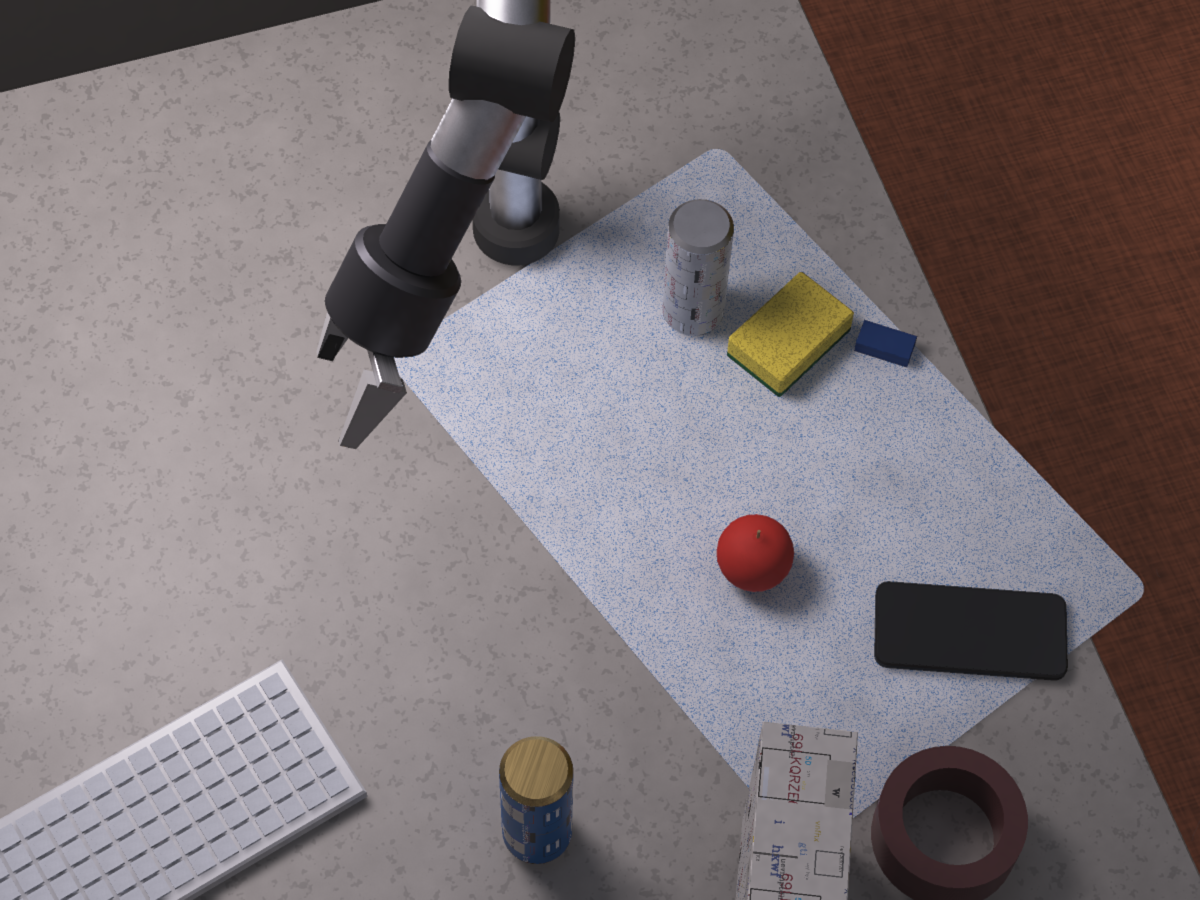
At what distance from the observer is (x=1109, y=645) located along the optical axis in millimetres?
2577

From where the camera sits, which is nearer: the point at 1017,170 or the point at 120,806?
the point at 120,806

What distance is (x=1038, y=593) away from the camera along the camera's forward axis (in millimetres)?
1922

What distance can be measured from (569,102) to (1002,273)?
0.820 m

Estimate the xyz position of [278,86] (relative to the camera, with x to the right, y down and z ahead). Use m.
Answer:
(-0.288, -0.326, 2.158)

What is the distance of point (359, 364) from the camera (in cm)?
202.2

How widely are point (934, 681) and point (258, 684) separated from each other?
52.8 centimetres

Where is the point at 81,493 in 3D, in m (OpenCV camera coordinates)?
(-0.422, 0.035, 1.960)

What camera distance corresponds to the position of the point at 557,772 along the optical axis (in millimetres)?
1711

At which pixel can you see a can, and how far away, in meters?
(697, 266), 1.941 meters

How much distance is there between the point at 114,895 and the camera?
1.785 metres

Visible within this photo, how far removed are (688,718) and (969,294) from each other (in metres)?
1.052

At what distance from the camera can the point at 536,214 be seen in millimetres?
2042

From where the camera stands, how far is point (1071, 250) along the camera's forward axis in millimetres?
2817

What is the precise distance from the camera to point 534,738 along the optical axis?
67.87 inches

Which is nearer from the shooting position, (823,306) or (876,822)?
(876,822)

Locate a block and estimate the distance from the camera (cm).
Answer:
[885,343], 202.3 cm

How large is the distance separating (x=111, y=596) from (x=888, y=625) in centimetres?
61.8

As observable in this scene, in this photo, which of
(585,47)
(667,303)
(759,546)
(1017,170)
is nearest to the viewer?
(759,546)
